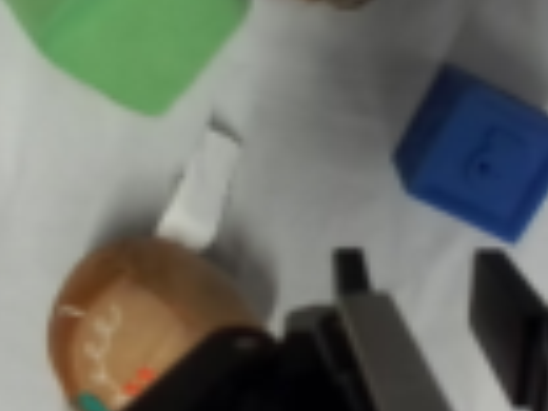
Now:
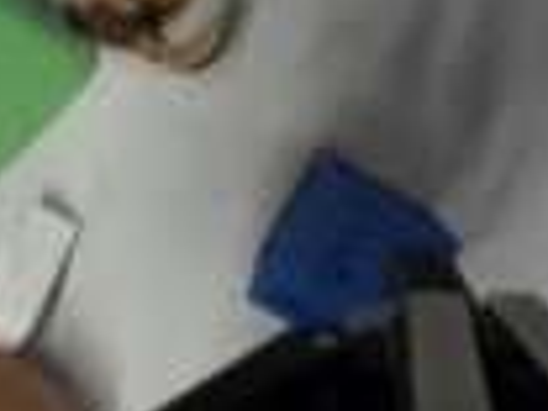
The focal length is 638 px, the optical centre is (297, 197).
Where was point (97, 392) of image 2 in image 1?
[260, 281]
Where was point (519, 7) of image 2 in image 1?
out of view
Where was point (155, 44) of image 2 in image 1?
out of view
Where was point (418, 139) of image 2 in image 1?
[530, 50]
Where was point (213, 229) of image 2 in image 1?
[354, 140]
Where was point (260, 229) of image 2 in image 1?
[394, 137]
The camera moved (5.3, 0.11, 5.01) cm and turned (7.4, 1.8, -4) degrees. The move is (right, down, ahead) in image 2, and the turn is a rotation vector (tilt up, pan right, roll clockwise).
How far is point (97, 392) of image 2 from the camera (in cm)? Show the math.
Same point in image 1: (260, 281)
Lens distortion: small
Without the rotation = (260, 281) rotated by (-7.4, -1.8, 4) degrees = (230, 363)
Parallax in x = 230 - 97 = 133 px
Pixels from centre = 230 - 297 = -67 px
Depth = (focal length * move right - pixels from centre * move ahead) / parallax = (638 * 5.3 - (-67) * 5.01) / 133 = (3381.4 - (-335.67)) / 133 = 3717.07 / 133 = 27.9 cm
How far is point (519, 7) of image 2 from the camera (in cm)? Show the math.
Same point in image 1: out of view, so can't triangulate
Depth ~ 24.3 cm
